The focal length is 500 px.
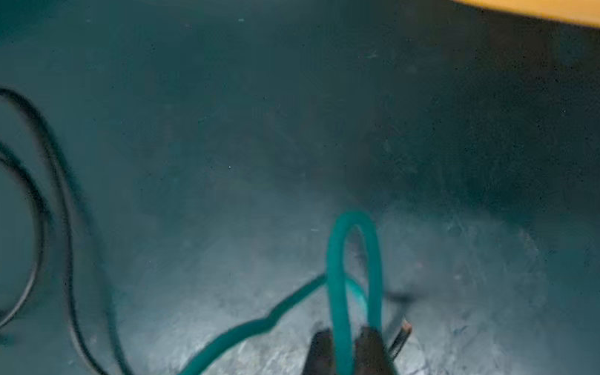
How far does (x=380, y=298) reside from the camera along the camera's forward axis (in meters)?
0.174

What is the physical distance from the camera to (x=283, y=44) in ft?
0.561

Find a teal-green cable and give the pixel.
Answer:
[335, 259]

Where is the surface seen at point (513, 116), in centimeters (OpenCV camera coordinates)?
(6.9, -2.1, 15.4)

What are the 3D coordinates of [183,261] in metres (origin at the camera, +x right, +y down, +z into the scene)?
(-0.040, 0.023, 0.193)

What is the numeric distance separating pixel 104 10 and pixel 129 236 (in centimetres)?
8.0

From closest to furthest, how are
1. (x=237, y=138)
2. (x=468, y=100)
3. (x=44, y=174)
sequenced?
(x=468, y=100)
(x=237, y=138)
(x=44, y=174)

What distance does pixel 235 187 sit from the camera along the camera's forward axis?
18.4cm

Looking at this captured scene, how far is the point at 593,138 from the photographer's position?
148 mm

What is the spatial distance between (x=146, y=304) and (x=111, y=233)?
0.089ft

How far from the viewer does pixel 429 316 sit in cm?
17.1

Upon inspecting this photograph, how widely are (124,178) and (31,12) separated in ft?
0.239

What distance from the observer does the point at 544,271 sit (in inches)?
6.25

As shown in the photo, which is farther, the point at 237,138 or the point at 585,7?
the point at 237,138

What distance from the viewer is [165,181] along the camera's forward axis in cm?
19.1

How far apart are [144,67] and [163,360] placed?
9.9 centimetres

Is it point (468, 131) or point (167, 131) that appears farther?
point (167, 131)

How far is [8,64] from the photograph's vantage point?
20.3cm
